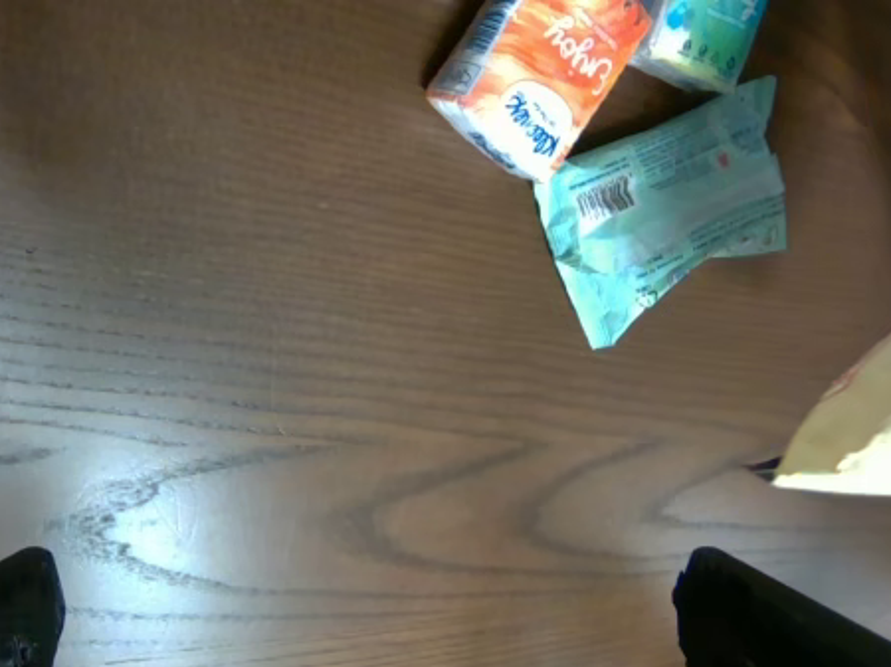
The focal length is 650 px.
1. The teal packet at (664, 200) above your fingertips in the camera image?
Yes.
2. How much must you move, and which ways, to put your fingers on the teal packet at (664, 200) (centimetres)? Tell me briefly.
Should be 12.3 cm right, 1.5 cm up and 19.2 cm forward.
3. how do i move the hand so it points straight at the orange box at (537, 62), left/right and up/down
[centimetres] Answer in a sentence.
The move is 6.0 cm right and 6.7 cm up.
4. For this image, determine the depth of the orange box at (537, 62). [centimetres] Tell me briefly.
21.8 cm, roughly.
